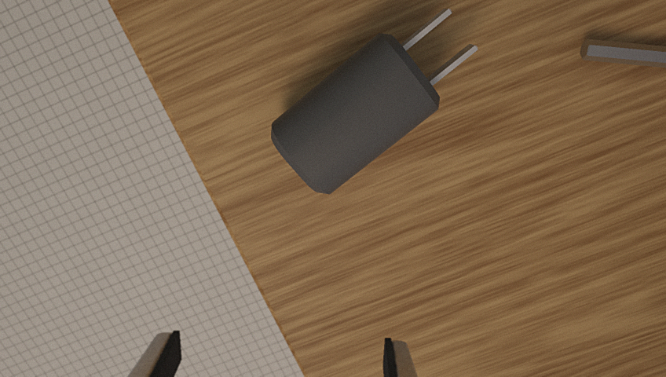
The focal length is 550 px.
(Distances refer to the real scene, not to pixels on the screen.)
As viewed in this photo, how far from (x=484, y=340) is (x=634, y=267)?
5.9 centimetres

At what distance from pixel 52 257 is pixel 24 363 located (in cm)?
23.2

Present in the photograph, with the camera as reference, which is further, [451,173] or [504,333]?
[504,333]

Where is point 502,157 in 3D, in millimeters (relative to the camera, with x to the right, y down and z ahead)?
(56, -10, 180)

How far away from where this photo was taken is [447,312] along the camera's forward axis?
0.199 m

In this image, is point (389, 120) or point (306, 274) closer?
point (389, 120)

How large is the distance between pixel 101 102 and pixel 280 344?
1.717ft

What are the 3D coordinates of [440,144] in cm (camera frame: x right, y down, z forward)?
(3.5, -1.4, 17.9)

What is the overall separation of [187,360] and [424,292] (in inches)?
36.36

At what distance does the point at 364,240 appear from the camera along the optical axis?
0.189 metres

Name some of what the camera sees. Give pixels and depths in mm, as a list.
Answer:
- plug (360,110): 151 mm

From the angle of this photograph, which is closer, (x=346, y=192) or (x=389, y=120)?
(x=389, y=120)

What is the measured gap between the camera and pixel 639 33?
0.553 ft

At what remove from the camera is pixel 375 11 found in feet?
0.541

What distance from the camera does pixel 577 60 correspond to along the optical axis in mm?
171

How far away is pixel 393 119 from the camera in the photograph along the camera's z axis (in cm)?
15.3

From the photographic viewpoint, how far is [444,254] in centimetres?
19.1

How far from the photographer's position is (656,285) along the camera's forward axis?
7.75 inches
